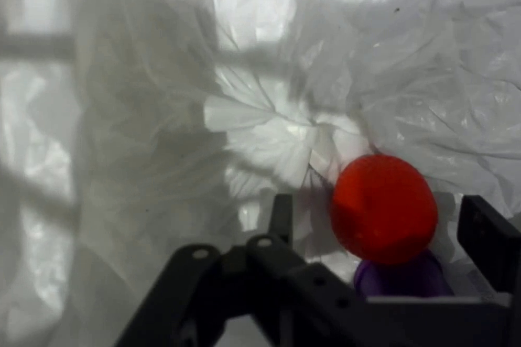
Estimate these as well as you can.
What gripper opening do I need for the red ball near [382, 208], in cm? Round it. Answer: 4 cm
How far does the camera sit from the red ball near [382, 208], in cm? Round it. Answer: 15 cm
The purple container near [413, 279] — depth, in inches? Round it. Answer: 6 in
